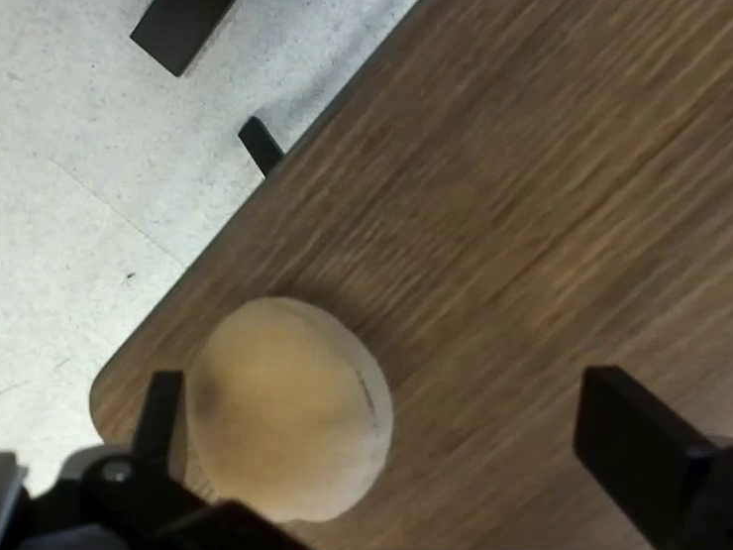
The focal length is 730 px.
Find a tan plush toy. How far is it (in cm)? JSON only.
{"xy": [290, 417], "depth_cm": 15.5}
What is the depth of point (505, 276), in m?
0.17
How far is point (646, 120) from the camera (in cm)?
15.8
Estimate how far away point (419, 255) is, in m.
0.17
